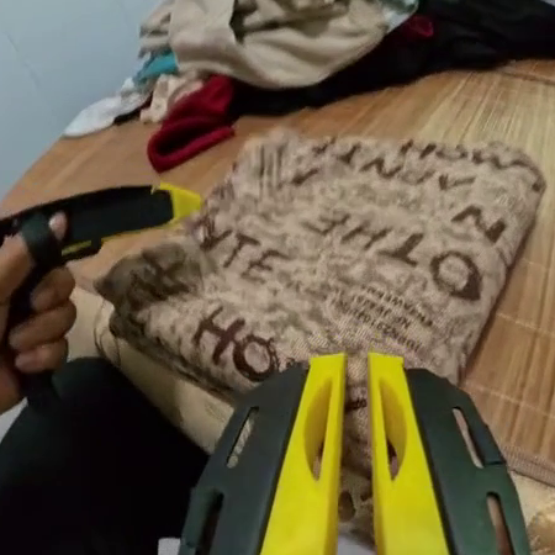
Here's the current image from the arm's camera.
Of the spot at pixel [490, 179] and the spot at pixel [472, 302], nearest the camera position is the spot at pixel [472, 302].
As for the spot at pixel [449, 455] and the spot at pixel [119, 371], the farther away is the spot at pixel [119, 371].
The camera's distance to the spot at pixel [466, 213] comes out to 23.9 cm.
